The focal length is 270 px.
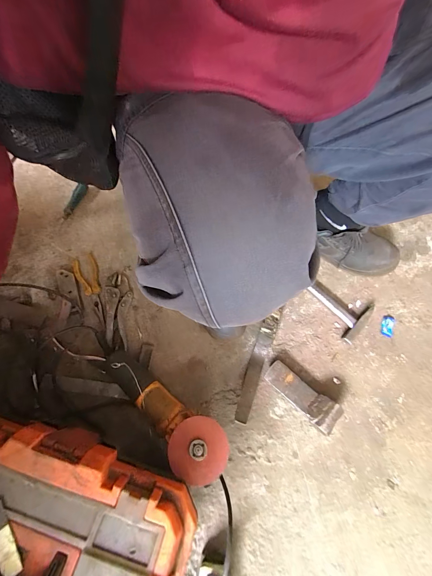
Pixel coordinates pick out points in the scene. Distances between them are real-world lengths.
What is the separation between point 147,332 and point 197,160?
50.0 centimetres

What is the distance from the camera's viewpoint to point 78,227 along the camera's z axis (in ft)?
2.382

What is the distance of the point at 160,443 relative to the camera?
20.97 inches

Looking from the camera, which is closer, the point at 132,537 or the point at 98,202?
the point at 132,537

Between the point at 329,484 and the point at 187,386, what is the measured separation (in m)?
0.324

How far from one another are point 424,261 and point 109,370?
82.7 centimetres

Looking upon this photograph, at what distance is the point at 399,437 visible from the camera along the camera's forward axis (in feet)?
1.760

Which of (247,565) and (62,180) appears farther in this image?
(62,180)

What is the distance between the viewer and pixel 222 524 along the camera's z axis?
47.7 centimetres

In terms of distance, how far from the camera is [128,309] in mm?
625

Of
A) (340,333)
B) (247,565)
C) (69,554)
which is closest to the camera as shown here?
(69,554)

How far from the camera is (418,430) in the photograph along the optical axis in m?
0.544

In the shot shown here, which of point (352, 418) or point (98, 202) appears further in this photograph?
point (98, 202)

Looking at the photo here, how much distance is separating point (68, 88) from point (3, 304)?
0.571 metres

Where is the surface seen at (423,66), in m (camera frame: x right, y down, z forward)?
(0.247, -0.264, 0.319)

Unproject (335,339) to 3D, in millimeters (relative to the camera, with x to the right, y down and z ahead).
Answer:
(277, 118, 621)

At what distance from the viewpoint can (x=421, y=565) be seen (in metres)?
0.460

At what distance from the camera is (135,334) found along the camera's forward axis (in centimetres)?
61.0

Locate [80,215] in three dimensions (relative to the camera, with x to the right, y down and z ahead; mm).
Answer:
(-374, -200, 740)

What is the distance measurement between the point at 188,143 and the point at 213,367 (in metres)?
0.486

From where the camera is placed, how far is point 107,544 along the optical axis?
0.305m

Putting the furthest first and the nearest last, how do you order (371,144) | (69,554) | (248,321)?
(371,144)
(69,554)
(248,321)

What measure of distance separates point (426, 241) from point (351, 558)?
0.744 metres
